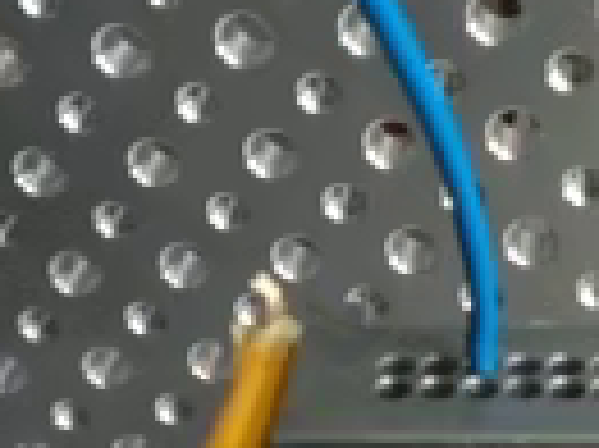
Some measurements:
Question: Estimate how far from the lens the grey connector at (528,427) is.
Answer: 10.8 cm

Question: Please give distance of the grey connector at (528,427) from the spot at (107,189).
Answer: 14.0 cm

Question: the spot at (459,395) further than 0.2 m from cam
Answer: no

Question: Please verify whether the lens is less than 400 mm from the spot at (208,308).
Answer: yes

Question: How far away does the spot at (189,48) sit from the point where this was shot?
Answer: 21.9 cm

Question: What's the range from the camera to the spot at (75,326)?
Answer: 25.3 cm

